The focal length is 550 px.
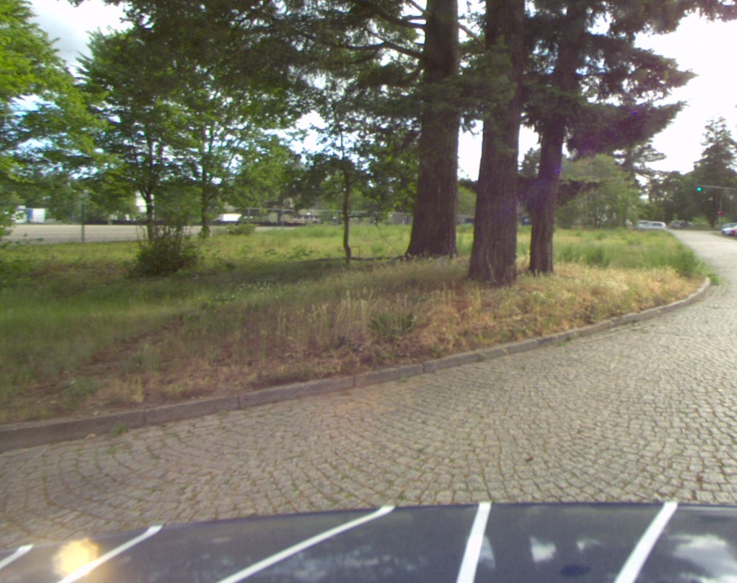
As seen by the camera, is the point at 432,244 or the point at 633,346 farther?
the point at 432,244

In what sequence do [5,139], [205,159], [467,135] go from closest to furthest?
[467,135] → [5,139] → [205,159]

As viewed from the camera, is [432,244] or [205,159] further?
[205,159]

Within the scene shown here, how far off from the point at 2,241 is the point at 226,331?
337 inches

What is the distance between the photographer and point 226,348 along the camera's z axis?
6744mm

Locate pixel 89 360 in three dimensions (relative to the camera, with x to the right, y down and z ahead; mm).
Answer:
(-2722, 655, 6523)

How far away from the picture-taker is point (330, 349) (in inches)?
248

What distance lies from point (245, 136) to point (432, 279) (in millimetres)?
22382

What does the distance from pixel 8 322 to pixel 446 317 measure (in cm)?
576

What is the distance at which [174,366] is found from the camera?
6.18m

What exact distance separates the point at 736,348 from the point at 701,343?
1.63 feet

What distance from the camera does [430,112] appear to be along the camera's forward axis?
23.1ft

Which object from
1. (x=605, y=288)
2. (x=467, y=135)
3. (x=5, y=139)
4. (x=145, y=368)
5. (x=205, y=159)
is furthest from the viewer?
(x=205, y=159)

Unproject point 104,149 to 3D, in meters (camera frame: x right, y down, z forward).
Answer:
(-10.43, -6.02, 25.03)

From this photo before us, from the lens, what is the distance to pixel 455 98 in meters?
6.42

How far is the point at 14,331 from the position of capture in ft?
26.2

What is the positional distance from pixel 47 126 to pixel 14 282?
10234mm

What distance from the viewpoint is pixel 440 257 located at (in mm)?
11676

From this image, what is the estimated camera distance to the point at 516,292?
907 centimetres

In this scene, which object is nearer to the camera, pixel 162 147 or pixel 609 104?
pixel 609 104

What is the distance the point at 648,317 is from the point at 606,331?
163 cm

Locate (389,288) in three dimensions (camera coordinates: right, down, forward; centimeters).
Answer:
(43, -7, 909)

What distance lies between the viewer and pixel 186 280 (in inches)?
425
